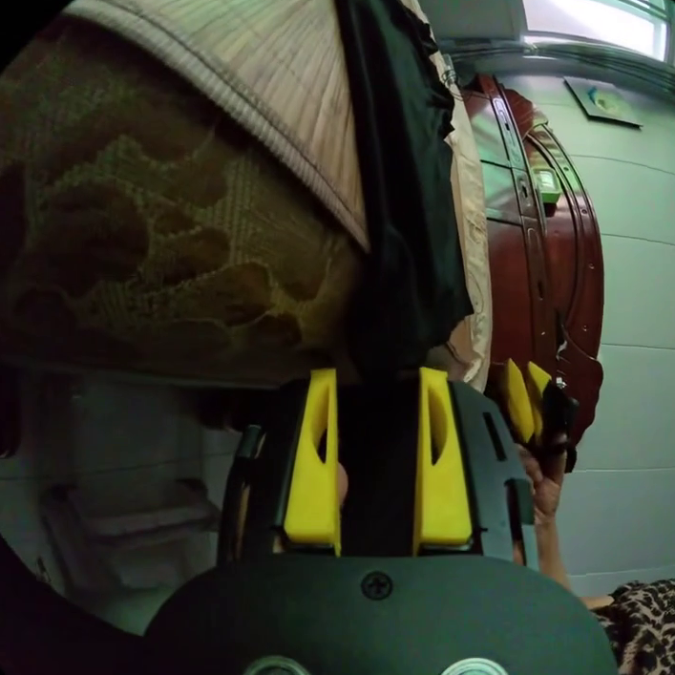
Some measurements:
1. If you measured from the camera, how much farther would pixel (228,438) be than pixel (248,206)? [inches]
Roughly 23.2 inches farther from the camera.
2. How distant is pixel (498,600) from pixel (515,334)? [inches]
Straight line: 41.2 inches.
3. Where along the depth axis is pixel (515,334), counting from the camera? [inches]
34.0 inches or so.
